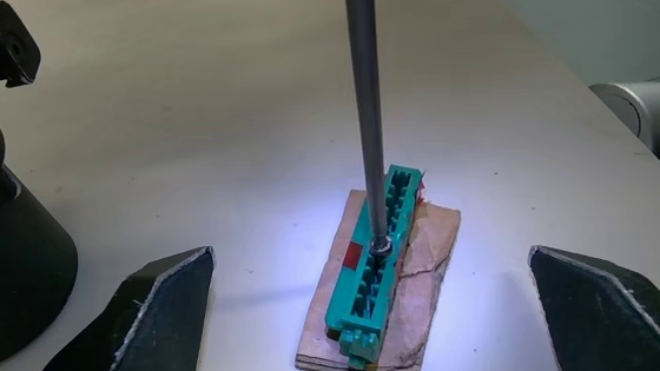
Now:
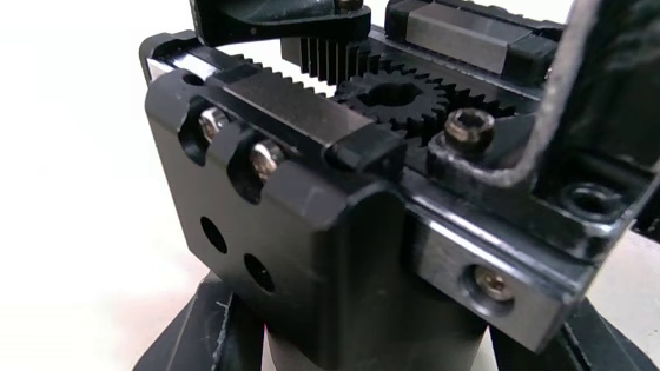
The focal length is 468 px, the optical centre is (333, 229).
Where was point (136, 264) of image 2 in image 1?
out of view
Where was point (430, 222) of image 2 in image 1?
out of view
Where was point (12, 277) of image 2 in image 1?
out of view
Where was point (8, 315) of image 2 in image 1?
out of view
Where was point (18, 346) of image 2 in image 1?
out of view
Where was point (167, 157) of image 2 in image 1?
out of view
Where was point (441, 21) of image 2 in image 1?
out of view
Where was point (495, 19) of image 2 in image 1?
out of view
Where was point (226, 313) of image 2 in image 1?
on the gripper
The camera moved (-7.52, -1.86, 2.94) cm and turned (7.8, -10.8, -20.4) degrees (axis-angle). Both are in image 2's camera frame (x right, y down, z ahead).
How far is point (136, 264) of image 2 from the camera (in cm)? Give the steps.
Match in image 1: out of view, so can't triangulate
Estimated depth ~ 11.6 cm
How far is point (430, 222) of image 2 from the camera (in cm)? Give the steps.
Match in image 1: out of view, so can't triangulate
Estimated depth ~ 5.3 cm
